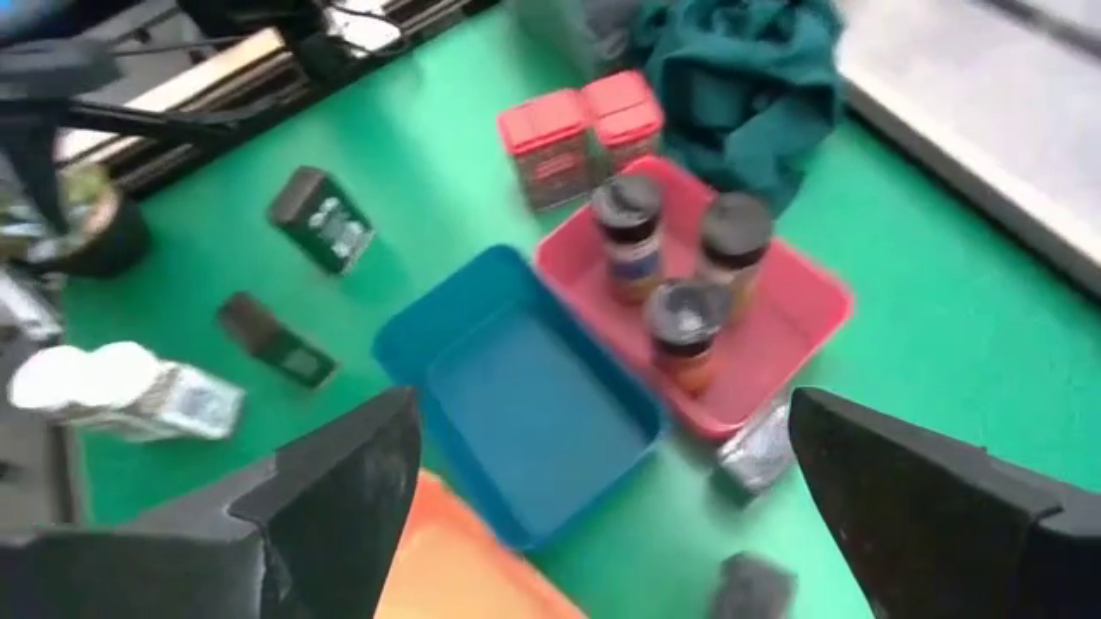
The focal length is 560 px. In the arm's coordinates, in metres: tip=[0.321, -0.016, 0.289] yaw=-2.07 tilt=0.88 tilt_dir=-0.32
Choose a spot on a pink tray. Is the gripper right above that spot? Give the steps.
Pink tray: at (809, 310)
Where the gripper would land: (666, 554)
Offset right in the image ≈ 0.112 m
Offset up in the image ≈ 0.149 m
Image right, in the arm's axes = (cos(yaw), sin(yaw)) = (cos(-2.07), sin(-2.07)) = (-0.479, -0.878)
Image up, in the arm's axes = (-sin(yaw), cos(yaw)) = (0.878, -0.479)
Move = offset right × image right + offset up × image up = 0.112 × (-0.479, -0.878) + 0.149 × (0.878, -0.479) = (0.077, -0.170) m
Target = tip + move = (0.321, -0.016) + (0.077, -0.170) = (0.398, -0.186) m
Length of the move = √(0.077² + (-0.170)²) = 0.187 m
Lined up (within 0.02 m)? 0.187 ≥ 0.02, so no
